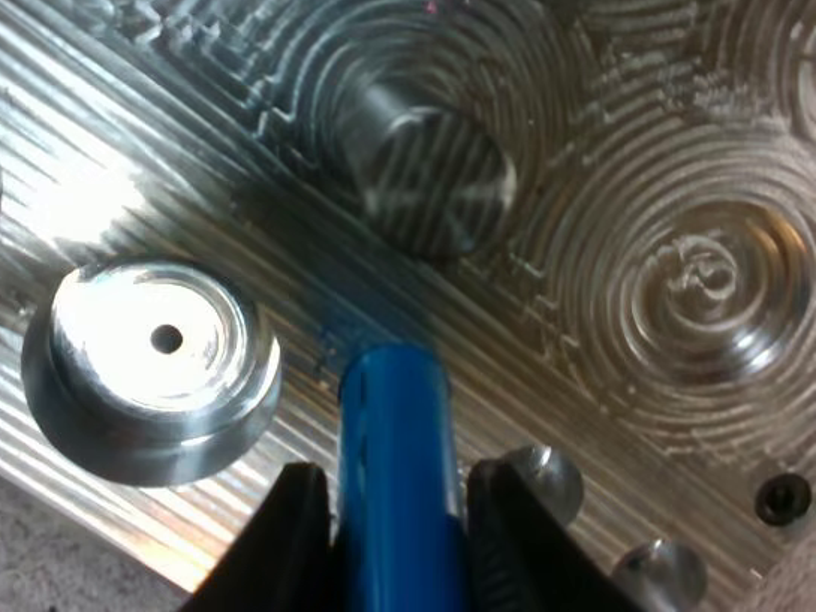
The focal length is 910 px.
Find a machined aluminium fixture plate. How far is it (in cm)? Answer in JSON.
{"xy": [154, 51], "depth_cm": 13.4}
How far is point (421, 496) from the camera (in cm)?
11.3
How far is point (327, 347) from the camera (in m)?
0.149
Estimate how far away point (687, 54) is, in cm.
13.9
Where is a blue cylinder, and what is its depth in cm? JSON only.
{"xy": [402, 530], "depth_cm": 10.6}
